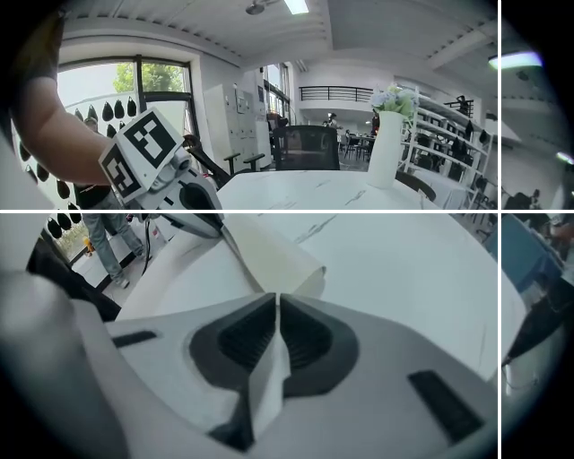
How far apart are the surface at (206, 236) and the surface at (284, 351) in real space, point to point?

0.188 m

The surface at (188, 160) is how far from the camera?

0.152 m

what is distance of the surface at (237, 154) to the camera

1.738 m

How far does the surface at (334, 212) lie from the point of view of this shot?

0.269 m

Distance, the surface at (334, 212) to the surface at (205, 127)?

2.734 m

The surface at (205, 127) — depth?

1.859 m

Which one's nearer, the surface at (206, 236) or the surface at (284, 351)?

the surface at (284, 351)

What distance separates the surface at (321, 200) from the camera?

0.315 m

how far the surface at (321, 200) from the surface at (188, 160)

0.278 m

